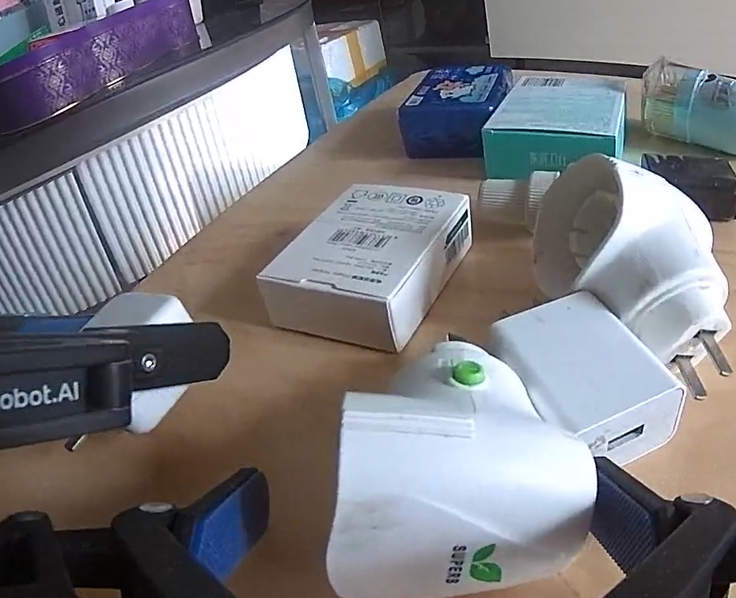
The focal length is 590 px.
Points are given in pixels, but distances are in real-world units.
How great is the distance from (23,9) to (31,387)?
2.429 ft

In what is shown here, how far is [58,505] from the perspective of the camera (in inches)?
6.98

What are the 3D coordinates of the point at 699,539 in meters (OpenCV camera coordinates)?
(0.048, 0.035, 0.071)

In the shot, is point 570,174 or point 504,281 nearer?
point 570,174

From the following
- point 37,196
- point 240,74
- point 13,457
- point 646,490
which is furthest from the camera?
point 240,74

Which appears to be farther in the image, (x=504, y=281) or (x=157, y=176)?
(x=157, y=176)

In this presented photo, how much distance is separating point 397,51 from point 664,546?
1490 millimetres

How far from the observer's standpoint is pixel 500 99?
0.323 m

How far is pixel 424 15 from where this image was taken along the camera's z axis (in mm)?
1370

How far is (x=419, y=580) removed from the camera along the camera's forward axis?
0.111 m

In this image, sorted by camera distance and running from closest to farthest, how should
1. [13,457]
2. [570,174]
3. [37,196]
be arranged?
[570,174], [13,457], [37,196]

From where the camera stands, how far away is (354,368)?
202 millimetres

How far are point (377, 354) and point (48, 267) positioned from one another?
1.516ft

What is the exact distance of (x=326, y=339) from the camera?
0.710 feet

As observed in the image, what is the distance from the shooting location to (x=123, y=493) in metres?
0.177

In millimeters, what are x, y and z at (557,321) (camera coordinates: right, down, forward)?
(53, 6, 161)

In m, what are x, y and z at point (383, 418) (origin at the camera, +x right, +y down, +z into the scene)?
(0.003, 0.023, 0.112)

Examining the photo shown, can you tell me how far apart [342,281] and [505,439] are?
4.02 inches

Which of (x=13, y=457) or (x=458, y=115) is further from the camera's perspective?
(x=458, y=115)

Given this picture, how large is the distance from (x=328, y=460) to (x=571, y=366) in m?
0.076

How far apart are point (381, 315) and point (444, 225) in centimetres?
4.8

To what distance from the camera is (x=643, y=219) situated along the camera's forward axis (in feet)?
0.505

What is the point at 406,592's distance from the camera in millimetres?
114
